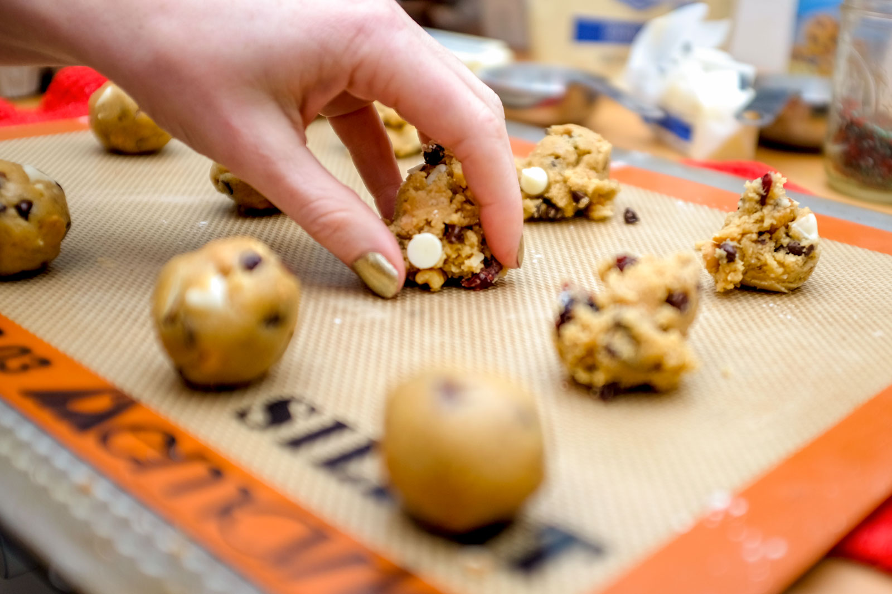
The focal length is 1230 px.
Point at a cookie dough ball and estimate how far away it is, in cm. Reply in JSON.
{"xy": [463, 448], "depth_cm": 28.8}
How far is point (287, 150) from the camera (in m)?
0.392
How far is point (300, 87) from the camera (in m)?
0.392
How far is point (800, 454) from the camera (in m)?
0.343
